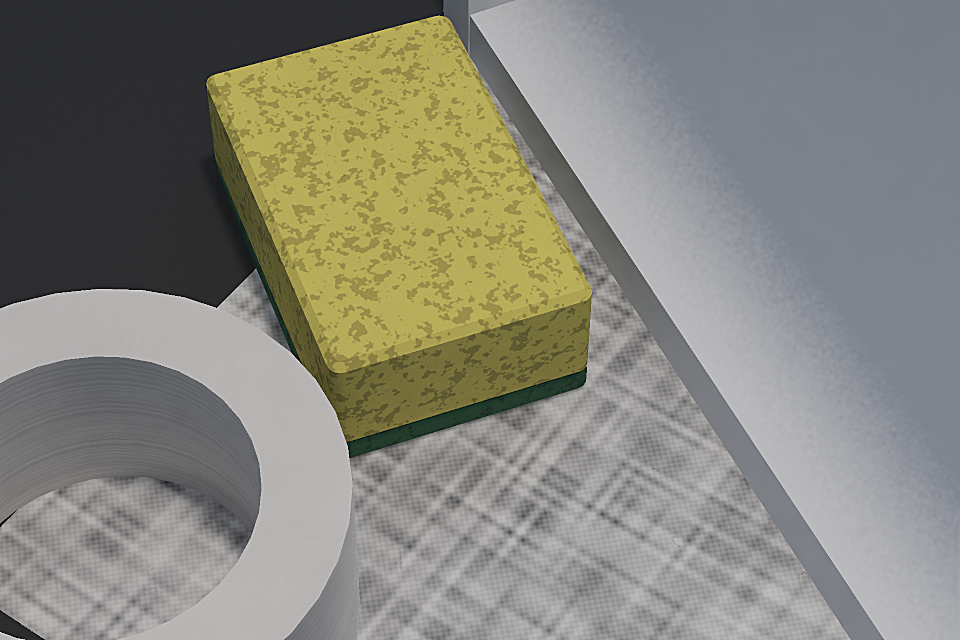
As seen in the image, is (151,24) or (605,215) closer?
(605,215)

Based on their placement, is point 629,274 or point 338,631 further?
point 629,274

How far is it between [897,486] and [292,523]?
146 millimetres

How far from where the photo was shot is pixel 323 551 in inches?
20.56

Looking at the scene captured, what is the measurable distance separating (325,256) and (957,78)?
0.610 ft

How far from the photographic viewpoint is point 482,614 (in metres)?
0.569

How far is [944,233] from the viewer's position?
2.036ft

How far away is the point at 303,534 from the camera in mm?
525

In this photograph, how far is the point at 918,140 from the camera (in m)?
0.640

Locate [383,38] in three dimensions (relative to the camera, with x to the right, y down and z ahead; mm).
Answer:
(-25, -73, 633)

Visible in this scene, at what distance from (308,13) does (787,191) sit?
153 mm

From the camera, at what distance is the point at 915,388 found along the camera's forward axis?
1.935 ft

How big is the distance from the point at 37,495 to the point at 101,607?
3.6cm

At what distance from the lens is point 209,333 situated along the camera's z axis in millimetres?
559

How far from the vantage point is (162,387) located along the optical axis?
56.0 cm

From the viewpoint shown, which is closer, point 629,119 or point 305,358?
point 305,358

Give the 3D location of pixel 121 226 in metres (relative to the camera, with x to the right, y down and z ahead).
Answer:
(-0.095, -0.025, 0.642)
